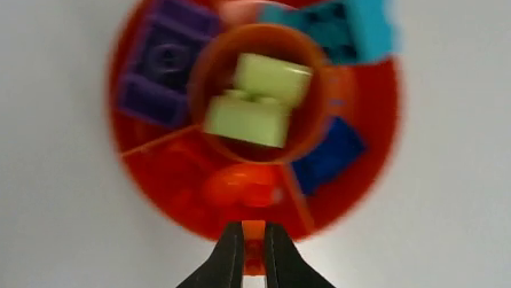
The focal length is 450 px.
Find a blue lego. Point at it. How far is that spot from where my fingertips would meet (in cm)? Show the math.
Where the fingertips would meet: pixel (255, 233), depth: about 14.9 cm
Blue lego: pixel (351, 26), depth: about 20.7 cm
Ahead = object depth - fingertip depth = 20.7 - 14.9 = 5.8 cm
Right of the fingertips: about 4.3 cm
Down from the fingertips: about -8.6 cm
Total distance = sqrt(ahead^2 + right^2 + down^2) = sqrt(5.8^2 + 4.3^2 + (-8.6)^2) = 11.2 cm
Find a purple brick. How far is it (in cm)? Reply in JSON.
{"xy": [147, 101], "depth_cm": 21.8}
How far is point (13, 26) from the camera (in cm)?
29.6
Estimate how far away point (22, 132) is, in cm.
30.1
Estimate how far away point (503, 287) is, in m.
0.34
